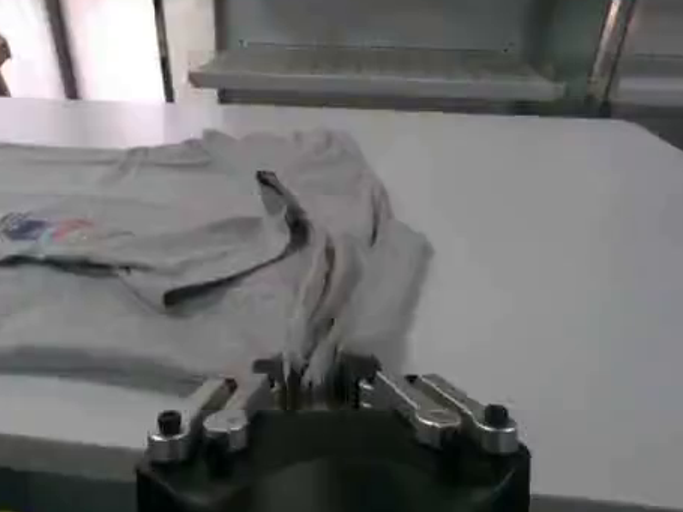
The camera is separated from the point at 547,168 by 21 in.
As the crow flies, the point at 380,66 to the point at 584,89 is 19 in.
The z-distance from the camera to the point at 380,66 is 52 in.
